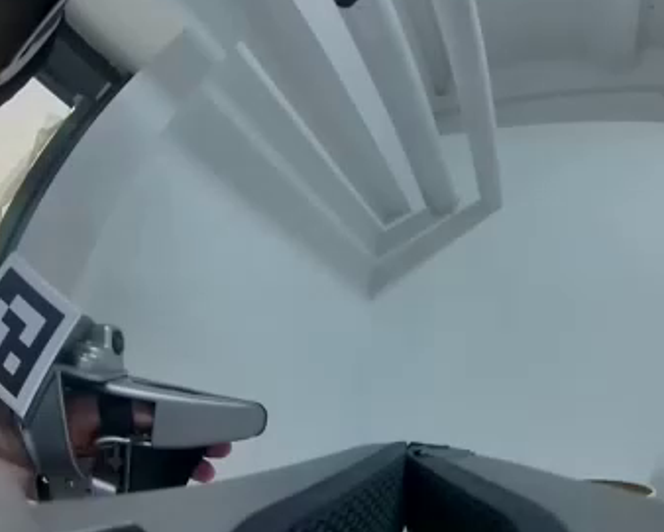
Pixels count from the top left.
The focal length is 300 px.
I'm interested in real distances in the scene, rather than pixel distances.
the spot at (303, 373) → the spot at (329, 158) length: 75.2 centimetres
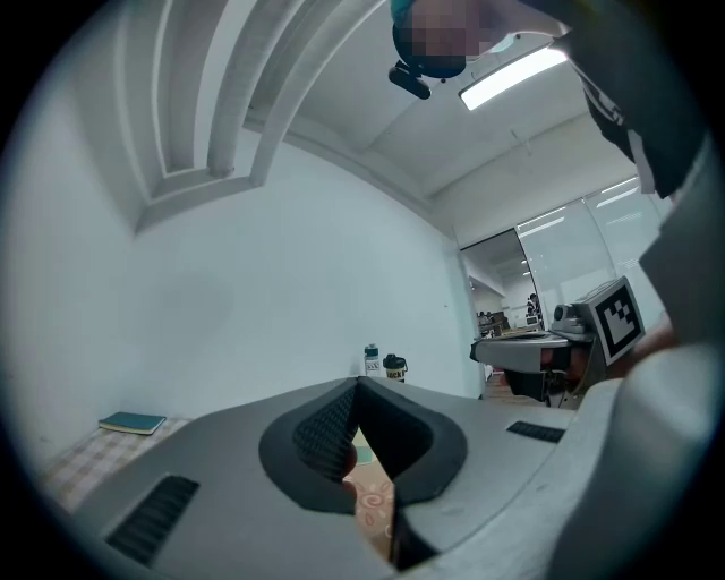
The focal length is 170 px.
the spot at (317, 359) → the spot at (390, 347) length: 49.7 centimetres
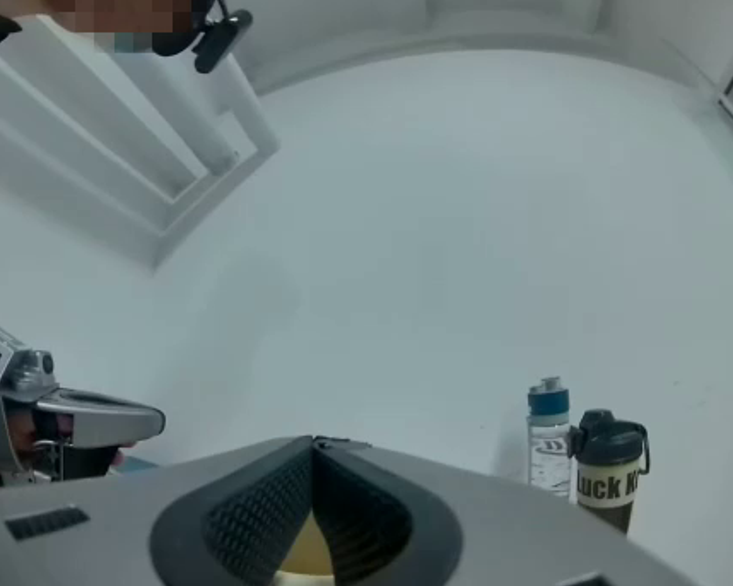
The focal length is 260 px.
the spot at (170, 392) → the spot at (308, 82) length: 145.8 centimetres
